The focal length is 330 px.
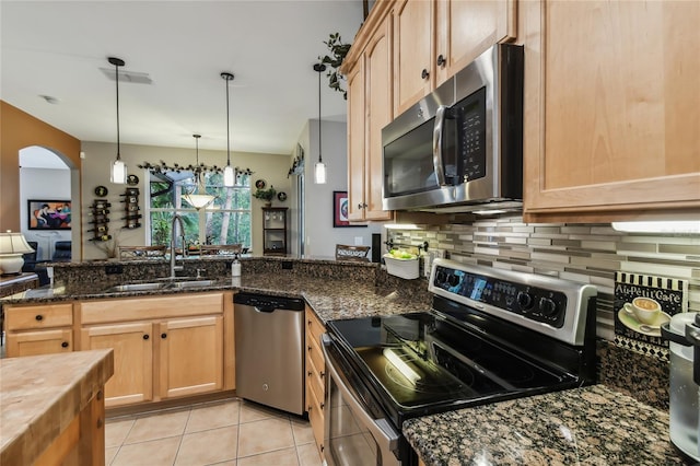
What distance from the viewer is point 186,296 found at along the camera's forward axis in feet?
7.77

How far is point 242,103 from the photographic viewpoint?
4035mm

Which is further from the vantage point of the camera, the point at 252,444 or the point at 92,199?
the point at 92,199

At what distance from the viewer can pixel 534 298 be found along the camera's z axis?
1.07 metres

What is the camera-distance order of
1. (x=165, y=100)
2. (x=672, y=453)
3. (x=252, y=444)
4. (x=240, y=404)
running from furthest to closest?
(x=165, y=100)
(x=240, y=404)
(x=252, y=444)
(x=672, y=453)

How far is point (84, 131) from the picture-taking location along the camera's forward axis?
17.3 feet

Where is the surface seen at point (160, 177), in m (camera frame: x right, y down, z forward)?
(-3.66, -1.07, 6.46)

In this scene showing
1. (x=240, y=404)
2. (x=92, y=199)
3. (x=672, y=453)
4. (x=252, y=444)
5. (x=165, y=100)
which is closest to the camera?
(x=672, y=453)

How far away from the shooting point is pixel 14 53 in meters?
2.89

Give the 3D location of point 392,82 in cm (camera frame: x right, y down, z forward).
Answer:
(20, -71, 159)

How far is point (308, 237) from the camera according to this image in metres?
4.67

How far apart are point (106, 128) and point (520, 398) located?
247 inches

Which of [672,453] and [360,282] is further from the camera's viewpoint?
[360,282]

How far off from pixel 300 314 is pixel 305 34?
211 centimetres

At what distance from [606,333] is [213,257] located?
9.38ft

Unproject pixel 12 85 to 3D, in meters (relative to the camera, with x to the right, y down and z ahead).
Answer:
(-3.58, -1.56, 3.55)

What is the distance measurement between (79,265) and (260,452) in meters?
2.02

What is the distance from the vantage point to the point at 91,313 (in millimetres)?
2209

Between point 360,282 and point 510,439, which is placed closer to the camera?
point 510,439

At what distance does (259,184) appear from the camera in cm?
672

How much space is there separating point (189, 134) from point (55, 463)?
211 inches

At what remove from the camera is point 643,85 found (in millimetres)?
596

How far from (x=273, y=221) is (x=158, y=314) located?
15.0 ft
